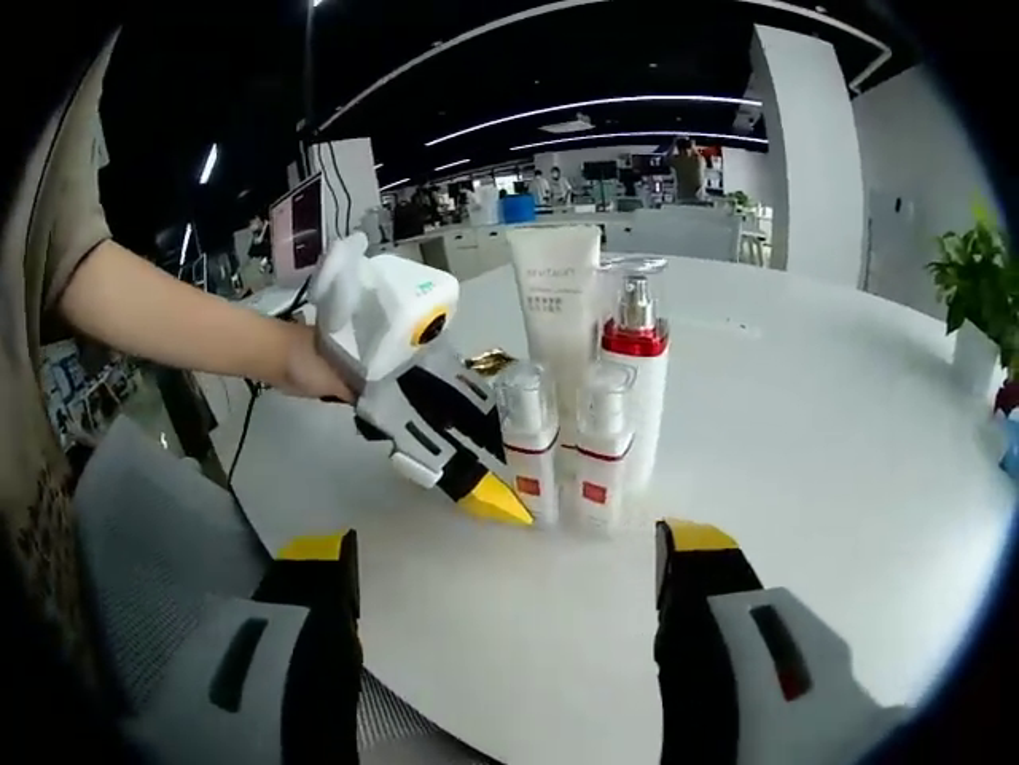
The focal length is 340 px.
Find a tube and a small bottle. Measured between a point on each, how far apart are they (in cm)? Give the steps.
Tube: pixel (558, 319), depth ≈ 20.1 cm
Small bottle: pixel (527, 442), depth ≈ 17.5 cm
Difference in the image plane ≈ 7.3 cm
Depth difference = 20.1 - 17.5 = 2.6 cm
Distance = sqrt(difference in the image plane^2 + depth difference^2) = sqrt(7.3^2 + 2.6^2) = 7.7 cm
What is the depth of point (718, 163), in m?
3.61
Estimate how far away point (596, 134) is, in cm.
422.8
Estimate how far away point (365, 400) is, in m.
0.18
